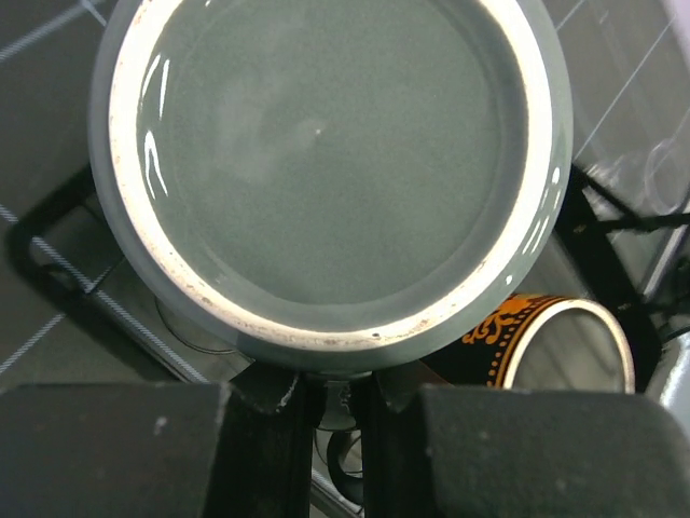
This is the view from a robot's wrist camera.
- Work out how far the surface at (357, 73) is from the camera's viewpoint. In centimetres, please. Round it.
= 8
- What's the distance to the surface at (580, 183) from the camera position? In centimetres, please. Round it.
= 31
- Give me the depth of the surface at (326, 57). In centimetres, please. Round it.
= 8
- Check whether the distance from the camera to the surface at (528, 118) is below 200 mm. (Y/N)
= Y.
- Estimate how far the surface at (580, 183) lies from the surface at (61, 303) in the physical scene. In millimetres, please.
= 340
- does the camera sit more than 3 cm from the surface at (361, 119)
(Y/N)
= Y.
